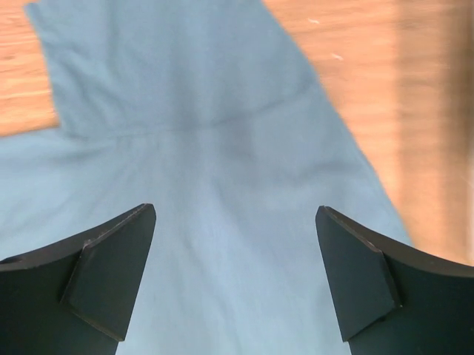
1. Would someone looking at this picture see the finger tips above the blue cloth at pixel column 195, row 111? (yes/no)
No.
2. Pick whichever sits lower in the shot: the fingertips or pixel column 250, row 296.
Pixel column 250, row 296 is lower in the shot.
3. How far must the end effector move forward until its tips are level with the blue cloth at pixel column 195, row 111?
The forward offset of the blue cloth at pixel column 195, row 111 from the gripper's fingertips along the gripper's axis is 14.4 centimeters.
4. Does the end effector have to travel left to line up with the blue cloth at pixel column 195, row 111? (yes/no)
Yes
